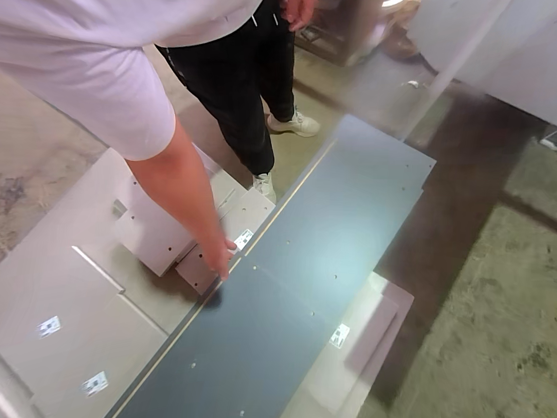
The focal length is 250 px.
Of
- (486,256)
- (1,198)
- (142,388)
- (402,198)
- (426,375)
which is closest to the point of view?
(142,388)

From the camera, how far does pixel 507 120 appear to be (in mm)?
1291

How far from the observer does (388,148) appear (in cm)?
81.7

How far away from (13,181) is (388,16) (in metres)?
2.397

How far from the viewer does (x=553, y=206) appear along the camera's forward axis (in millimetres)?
1219

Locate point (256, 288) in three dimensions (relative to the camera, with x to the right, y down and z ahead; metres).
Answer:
(-0.067, 0.239, 0.742)

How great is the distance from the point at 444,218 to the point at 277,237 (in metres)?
0.941

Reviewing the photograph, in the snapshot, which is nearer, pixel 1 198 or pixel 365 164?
pixel 365 164

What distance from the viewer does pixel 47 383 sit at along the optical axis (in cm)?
65.9

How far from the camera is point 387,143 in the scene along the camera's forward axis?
822 mm

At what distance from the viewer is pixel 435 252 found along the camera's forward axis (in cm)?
119.9

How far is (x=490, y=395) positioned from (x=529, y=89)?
4.467 ft

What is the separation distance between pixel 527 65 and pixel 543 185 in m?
0.599

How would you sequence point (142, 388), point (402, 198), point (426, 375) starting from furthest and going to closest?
point (426, 375), point (402, 198), point (142, 388)

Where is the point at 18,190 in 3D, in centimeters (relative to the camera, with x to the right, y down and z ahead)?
(-139.7, -10.0, 132.4)

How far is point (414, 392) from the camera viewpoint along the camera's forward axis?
3.293 feet

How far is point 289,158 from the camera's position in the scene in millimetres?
1316

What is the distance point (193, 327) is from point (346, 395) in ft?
1.434

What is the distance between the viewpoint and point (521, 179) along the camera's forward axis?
127.3cm

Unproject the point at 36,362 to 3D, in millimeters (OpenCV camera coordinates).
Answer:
(-641, 407, 651)

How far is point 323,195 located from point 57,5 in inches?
29.03

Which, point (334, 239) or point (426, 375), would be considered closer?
point (334, 239)

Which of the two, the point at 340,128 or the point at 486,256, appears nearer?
the point at 340,128
